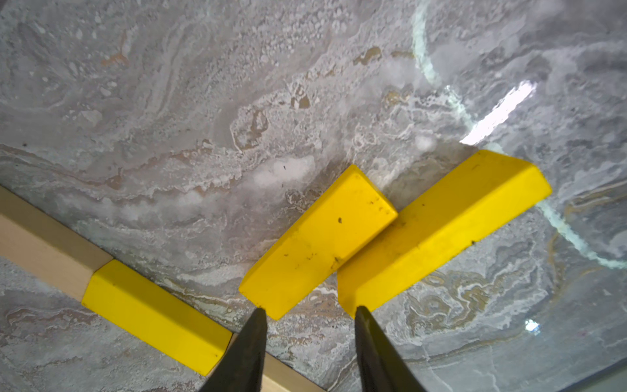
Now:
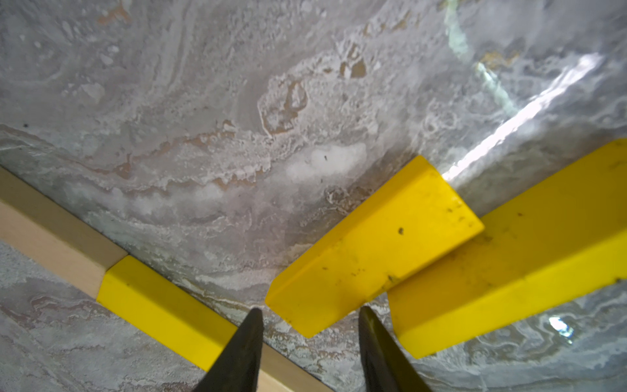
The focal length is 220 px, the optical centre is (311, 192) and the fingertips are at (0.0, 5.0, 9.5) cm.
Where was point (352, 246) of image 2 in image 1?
[305, 235]
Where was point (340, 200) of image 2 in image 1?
[298, 201]
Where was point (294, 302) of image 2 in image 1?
[263, 288]
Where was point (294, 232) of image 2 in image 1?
[263, 229]
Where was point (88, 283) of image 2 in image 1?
[74, 286]
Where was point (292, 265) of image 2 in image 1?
[262, 258]
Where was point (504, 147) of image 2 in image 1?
[410, 157]
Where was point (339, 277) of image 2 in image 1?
[298, 261]
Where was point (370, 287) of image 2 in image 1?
[321, 268]
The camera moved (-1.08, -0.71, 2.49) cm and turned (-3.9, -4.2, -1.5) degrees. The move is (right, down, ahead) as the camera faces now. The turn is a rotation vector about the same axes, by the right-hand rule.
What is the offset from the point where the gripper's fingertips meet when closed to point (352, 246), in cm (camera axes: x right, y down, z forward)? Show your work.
Match in image 1: (305, 235)
Lens distortion: small
Without the rotation = (305, 235) rotated by (3.9, 4.2, 1.5) degrees = (320, 220)
Disparity in x = 320 - 352 = -32 px
Pixels from centre = 320 - 311 = 9 px
Depth = (focal length · move right - pixels from centre · move ahead) / disparity = (220 · (-1.08) - 9 · 2.49) / (-32) = (-237.6 - 22.41) / (-32) = -260.01 / (-32) = 8.1 cm
Right of the camera = (x - centre x) · depth / focal length = (352 - 311) · 8.1 / 220 = 1.5 cm
Down from the camera = (y - centre y) · depth / focal length = (246 - 192) · 8.1 / 220 = 2.0 cm
From the fingertips = (right, down, depth) - fingertips = (1.5, 2.0, 8.1) - (0.0, 5.0, 9.5) = (1.5, -3.0, -1.4) cm
Between the fingers? no
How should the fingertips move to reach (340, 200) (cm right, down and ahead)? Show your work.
Match in image 1: (298, 201)
Lens distortion: small
Without the rotation = (298, 201) rotated by (3.9, 4.2, 1.5) degrees = (314, 186)
Disparity in x = 314 - 340 = -26 px
Pixels from centre = 314 - 311 = 3 px
Depth = (focal length · move right - pixels from centre · move ahead) / disparity = (220 · (-1.08) - 3 · 2.49) / (-26) = (-237.6 - 7.47) / (-26) = -245.07 / (-26) = 9.4 cm
Right of the camera = (x - centre x) · depth / focal length = (340 - 311) · 9.4 / 220 = 1.2 cm
Down from the camera = (y - centre y) · depth / focal length = (200 - 192) · 9.4 / 220 = 0.3 cm
From the fingertips = (right, down, depth) - fingertips = (1.2, 0.3, 9.4) - (0.0, 5.0, 9.5) = (1.2, -4.7, -0.1) cm
Between the fingers? no
